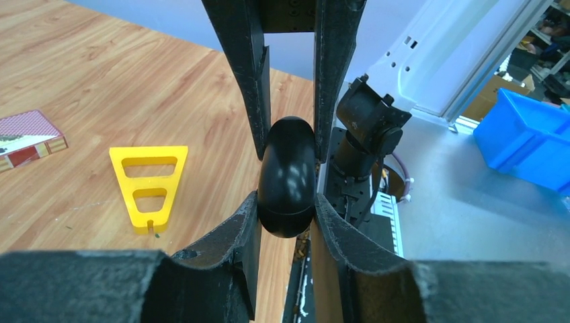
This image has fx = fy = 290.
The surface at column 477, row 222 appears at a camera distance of 474 mm.
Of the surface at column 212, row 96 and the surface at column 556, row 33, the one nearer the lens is the surface at column 212, row 96.
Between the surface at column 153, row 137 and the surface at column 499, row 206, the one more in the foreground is the surface at column 153, row 137.
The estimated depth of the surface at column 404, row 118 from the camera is 367 mm.
